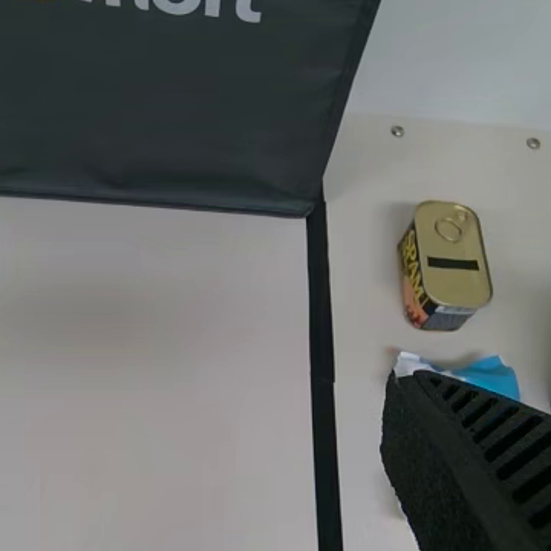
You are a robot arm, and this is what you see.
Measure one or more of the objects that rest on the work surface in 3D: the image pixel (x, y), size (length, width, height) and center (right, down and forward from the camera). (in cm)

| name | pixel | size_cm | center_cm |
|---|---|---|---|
| spam can | [446, 276] | [10.0, 6.2, 4.6] | [13.2, -0.1, 51.2] |

